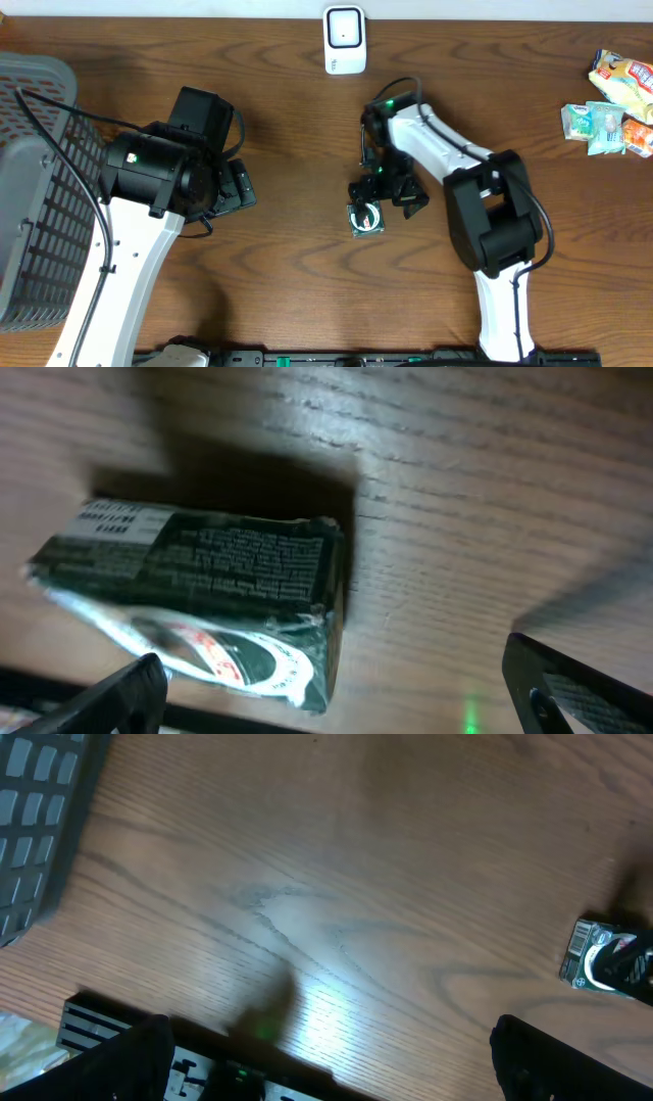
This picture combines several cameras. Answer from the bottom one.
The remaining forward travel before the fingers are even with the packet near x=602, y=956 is 18.4 cm.
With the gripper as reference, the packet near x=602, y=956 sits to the right.
